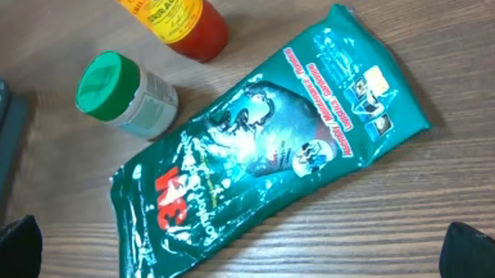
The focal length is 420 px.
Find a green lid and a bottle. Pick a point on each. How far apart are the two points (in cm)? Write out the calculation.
Green lid: at (109, 82), depth ~ 38.0 cm
Bottle: at (177, 14), depth ~ 38.6 cm
Offset across the image ~ 8.8 cm
Depth offset = 38.6 - 38.0 = 0.6 cm
Total distance = sqrt(offset across the image**2 + depth offset**2) = sqrt(8.8**2 + 0.6**2) = 8.8 cm
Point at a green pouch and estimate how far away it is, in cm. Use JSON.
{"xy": [319, 112], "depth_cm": 32.1}
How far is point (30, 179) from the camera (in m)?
0.555
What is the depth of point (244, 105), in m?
0.366
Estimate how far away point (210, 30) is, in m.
0.414
